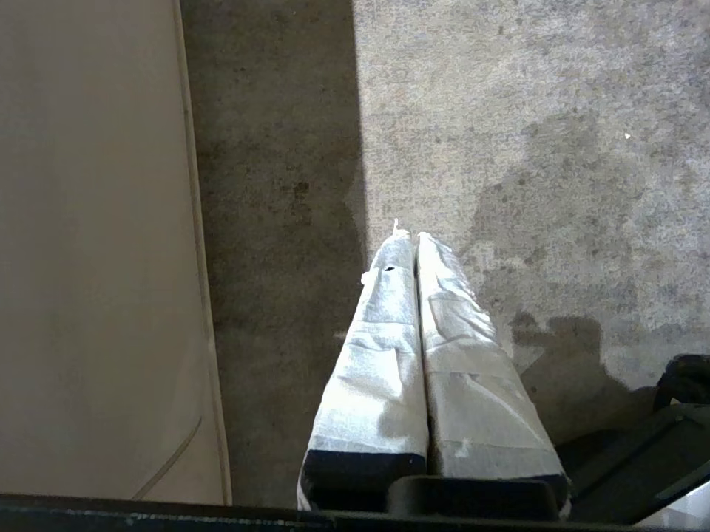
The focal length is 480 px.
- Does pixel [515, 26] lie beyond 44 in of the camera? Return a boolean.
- False
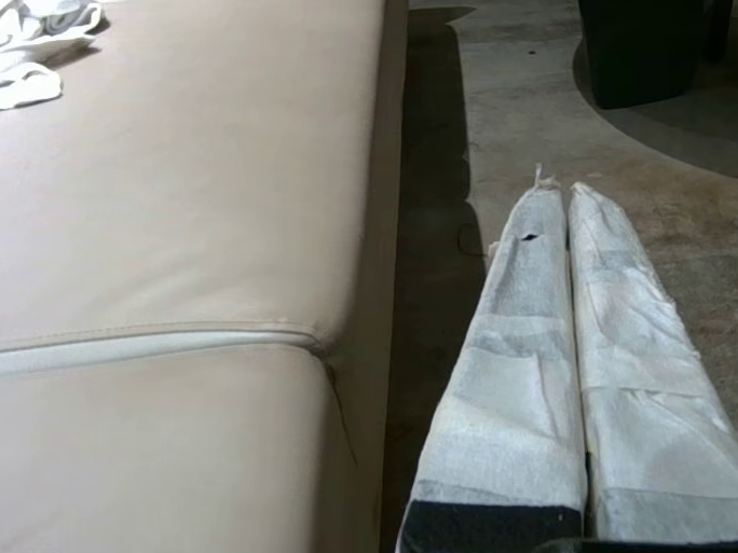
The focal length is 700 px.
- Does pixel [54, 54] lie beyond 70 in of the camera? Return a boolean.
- False
